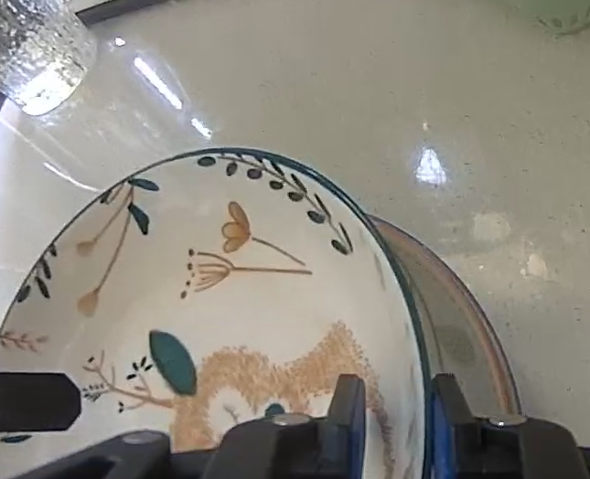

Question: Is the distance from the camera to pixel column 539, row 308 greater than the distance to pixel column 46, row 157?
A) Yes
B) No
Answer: B)

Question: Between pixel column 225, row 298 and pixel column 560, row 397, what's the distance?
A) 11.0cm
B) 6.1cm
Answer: A)

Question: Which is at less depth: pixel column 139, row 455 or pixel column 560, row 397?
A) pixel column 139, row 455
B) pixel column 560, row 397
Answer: A)

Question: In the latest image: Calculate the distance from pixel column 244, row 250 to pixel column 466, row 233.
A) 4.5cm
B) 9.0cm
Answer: B)

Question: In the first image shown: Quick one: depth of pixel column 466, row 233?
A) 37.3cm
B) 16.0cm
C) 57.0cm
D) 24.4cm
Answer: D)

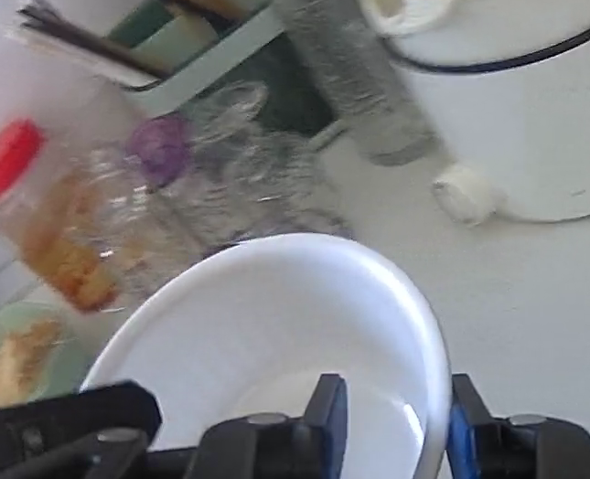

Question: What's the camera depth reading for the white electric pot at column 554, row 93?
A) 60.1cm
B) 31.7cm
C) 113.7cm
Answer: B)

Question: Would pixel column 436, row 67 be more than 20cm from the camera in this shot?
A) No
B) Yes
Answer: B)

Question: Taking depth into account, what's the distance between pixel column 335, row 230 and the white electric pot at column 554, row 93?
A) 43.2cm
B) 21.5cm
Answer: B)

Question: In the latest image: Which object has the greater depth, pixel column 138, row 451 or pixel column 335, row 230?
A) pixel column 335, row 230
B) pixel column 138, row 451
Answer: A)

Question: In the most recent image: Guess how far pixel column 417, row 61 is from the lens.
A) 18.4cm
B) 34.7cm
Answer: B)

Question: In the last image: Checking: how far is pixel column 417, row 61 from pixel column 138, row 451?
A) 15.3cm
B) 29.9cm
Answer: B)

